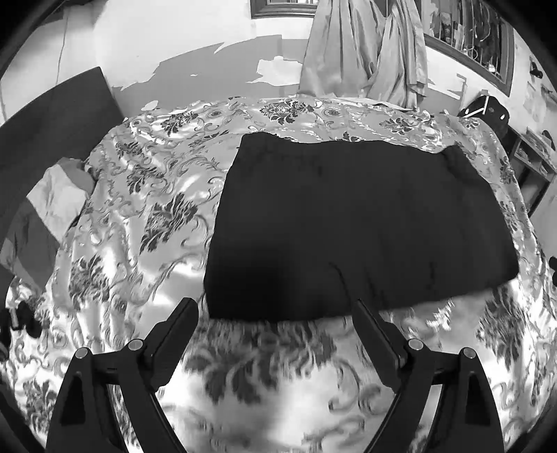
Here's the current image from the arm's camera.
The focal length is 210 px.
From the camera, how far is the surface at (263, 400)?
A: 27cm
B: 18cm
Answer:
B
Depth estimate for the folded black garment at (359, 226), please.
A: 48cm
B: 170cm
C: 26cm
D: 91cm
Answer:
C
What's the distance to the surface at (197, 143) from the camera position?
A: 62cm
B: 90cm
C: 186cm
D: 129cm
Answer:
A
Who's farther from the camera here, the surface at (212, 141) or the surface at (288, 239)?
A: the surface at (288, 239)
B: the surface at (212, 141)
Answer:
B
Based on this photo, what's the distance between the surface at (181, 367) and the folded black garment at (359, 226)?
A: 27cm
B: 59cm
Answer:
A
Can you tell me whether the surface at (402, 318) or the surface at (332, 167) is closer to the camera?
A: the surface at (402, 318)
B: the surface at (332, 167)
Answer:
A
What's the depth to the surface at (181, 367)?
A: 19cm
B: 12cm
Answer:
A
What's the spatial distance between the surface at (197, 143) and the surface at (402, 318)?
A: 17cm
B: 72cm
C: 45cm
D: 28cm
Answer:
B
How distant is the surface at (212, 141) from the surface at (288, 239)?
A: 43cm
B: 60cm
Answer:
A
